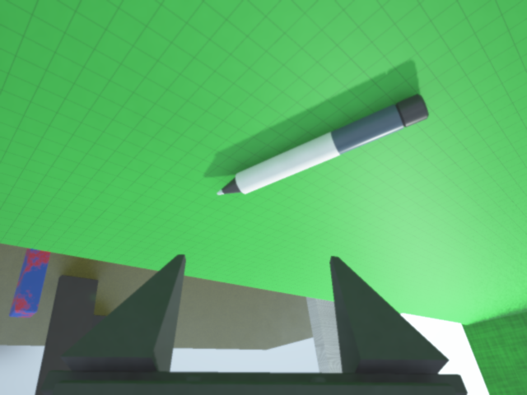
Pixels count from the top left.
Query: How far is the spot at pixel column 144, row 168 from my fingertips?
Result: 6.7 centimeters
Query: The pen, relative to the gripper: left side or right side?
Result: right
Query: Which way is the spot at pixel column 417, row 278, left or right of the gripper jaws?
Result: right
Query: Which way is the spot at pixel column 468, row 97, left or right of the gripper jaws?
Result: right
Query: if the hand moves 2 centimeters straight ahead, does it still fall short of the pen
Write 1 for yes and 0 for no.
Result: 1
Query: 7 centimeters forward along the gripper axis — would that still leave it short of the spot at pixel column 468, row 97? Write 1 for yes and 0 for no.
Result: 0
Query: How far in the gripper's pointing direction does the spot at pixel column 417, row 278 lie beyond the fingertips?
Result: 13.1 centimeters
